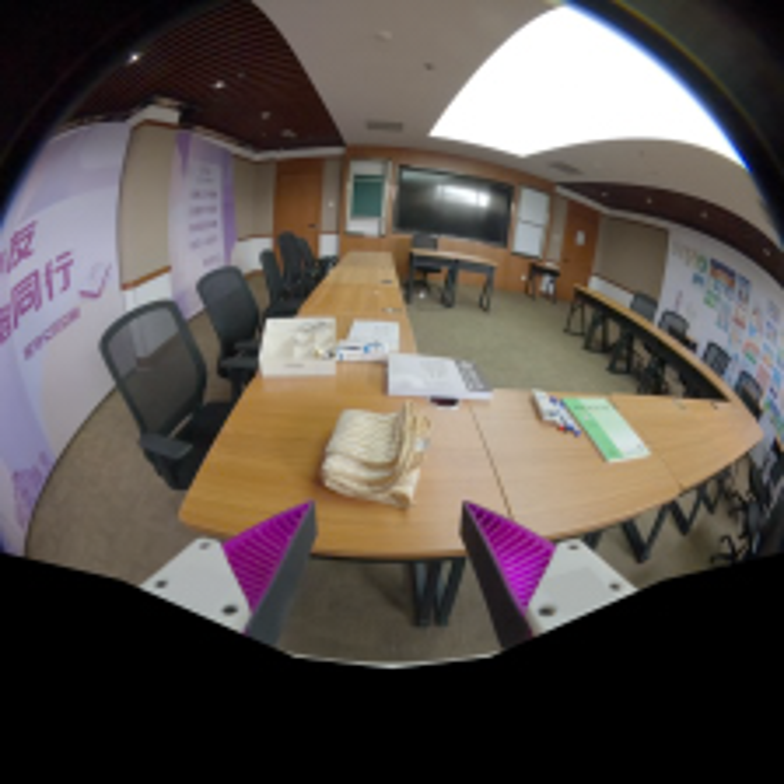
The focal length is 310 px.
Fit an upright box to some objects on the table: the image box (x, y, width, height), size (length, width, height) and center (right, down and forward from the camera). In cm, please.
- beige folded cloth: [322, 402, 108, 106], [16.9, 16.5, 9.3], [-2.9, 10.6, 54.3] cm

